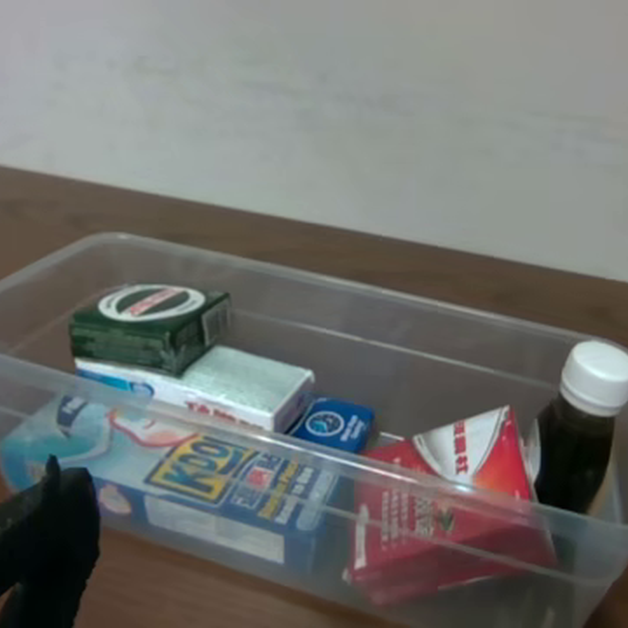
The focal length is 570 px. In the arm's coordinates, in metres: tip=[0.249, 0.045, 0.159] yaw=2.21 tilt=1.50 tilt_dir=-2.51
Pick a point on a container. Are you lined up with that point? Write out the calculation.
Container: at (349, 297)
Going straight down, the gripper lands: below the image
Gap right in the image ≈ -0.012 m
Gap up in the image ≈ 0.213 m
Image right, in the arm's axes = (cos(yaw), sin(yaw)) = (cos(2.21), sin(2.21)) = (-0.597, 0.803)
Image up, in the arm's axes = (-sin(yaw), cos(yaw)) = (-0.803, -0.597)
Move = gap right × image right + gap up × image up = -0.012 × (-0.597, 0.803) + 0.213 × (-0.803, -0.597) = (-0.164, -0.137) m
New position = tip + move = (0.249, 0.045) + (-0.164, -0.137) = (0.085, -0.092) m
Distance to move = √((-0.164)² + (-0.137)²) = 0.214 m
Lined up (within 0.02 m)? 0.214 ≥ 0.02, so no
